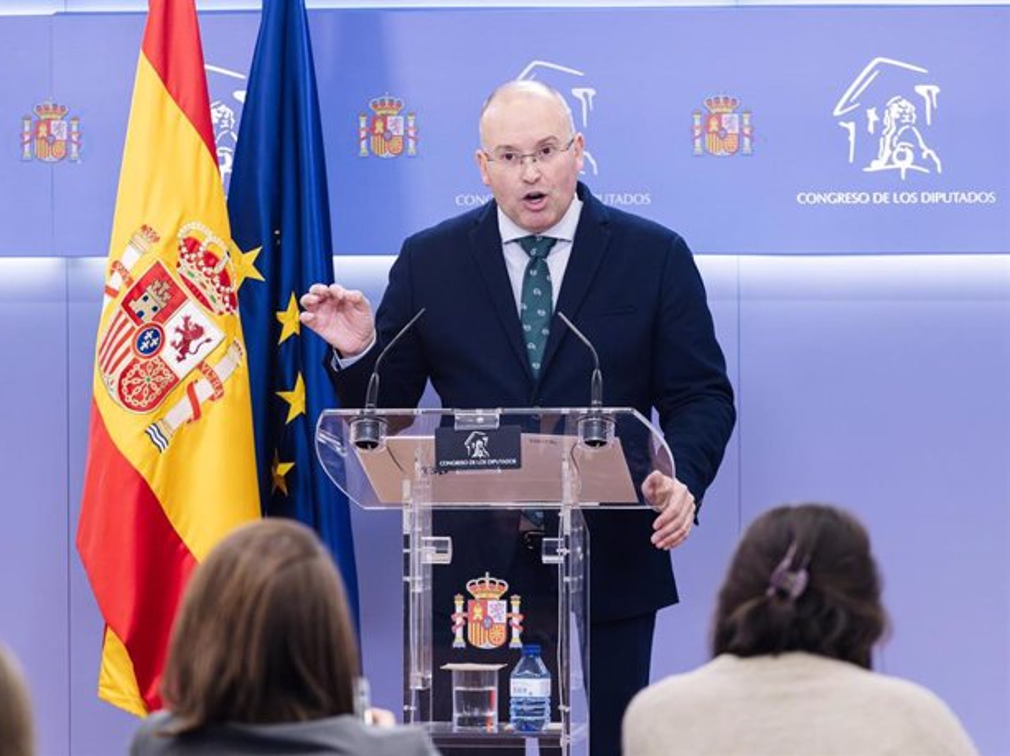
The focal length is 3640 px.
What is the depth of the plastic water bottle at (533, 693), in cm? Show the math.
Endpoints: (530, 643), (530, 732)
Real span ~ 17.7 cm
Span in the image = 732 - 643 = 89 px
Distance = focal length * real span / span in the image = 3640 * 17.7 / 89 = 723.9 cm
